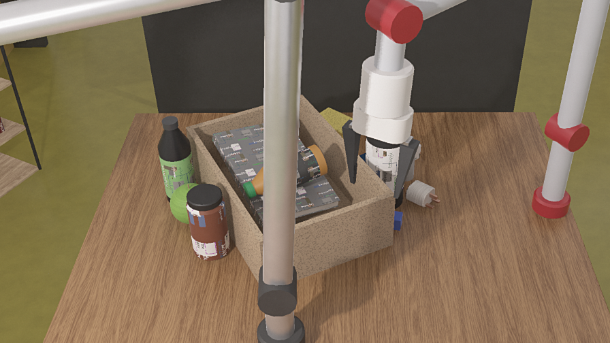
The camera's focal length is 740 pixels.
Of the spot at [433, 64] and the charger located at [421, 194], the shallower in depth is the charger located at [421, 194].
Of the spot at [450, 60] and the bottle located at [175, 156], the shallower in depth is the bottle located at [175, 156].
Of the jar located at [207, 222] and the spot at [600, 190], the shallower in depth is the jar located at [207, 222].
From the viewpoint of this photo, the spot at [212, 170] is 4.5 ft away.
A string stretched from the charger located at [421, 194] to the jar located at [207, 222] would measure 1.4 ft.
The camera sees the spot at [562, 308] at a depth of 4.1 ft.
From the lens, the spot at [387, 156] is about 4.5 ft away.
